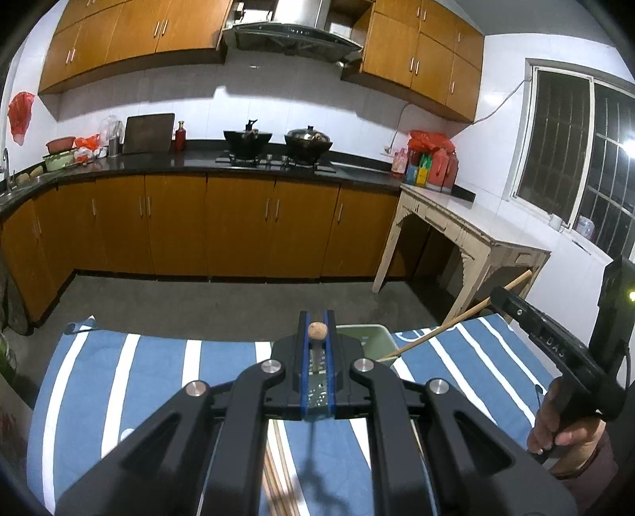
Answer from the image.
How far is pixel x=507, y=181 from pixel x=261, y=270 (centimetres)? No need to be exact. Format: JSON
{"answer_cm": 191}
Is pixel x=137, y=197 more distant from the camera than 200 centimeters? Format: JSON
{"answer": false}
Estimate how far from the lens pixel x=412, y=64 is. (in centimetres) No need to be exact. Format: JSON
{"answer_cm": 120}
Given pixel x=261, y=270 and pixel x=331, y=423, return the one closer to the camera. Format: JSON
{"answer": "pixel x=331, y=423"}
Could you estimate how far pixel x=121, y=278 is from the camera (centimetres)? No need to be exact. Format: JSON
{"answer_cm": 132}
